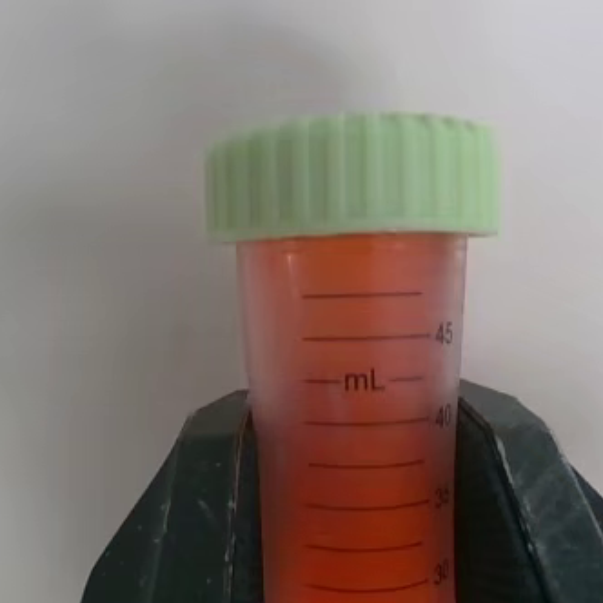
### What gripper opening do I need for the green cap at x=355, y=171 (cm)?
About 1 centimeter across.

